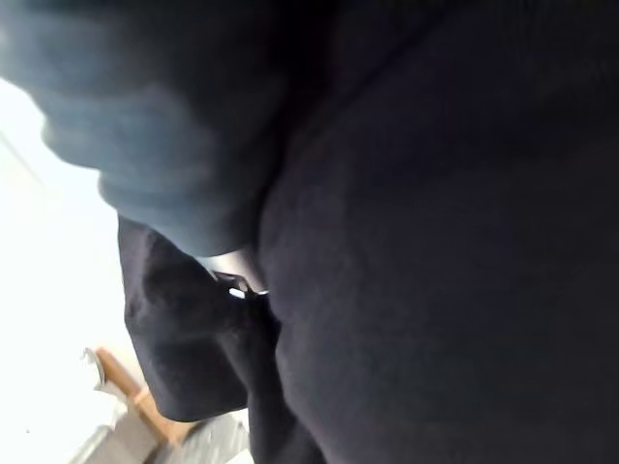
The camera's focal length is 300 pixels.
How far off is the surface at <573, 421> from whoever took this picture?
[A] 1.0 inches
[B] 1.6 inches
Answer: B
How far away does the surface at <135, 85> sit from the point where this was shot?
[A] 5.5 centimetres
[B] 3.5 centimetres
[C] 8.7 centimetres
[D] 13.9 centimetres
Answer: A
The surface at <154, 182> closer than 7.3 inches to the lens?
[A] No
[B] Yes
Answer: B
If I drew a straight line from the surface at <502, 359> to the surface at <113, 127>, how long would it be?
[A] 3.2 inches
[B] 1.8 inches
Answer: A
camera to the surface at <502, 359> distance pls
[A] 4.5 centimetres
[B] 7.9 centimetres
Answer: A
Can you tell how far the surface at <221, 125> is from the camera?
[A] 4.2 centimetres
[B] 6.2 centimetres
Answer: B
